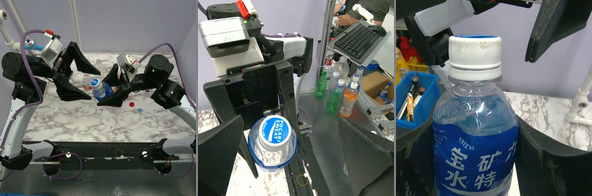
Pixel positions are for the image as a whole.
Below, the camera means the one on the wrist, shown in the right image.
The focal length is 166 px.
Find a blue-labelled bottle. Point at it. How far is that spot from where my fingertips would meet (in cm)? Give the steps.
Where the fingertips would meet: at (477, 117), depth ≈ 14.9 cm
Blue-labelled bottle: at (474, 158), depth ≈ 9.0 cm
Ahead = object depth - fingertip depth = 9.0 - 14.9 = -5.9 cm
Right of the fingertips ≈ 0.1 cm
Down from the fingertips ≈ 1.5 cm
Distance = √(ahead² + right² + down²) = √((-5.9)² + 0.1² + 1.5²) = 6.1 cm
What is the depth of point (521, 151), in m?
0.101
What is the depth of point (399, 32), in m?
2.376
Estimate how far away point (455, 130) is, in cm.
9.0
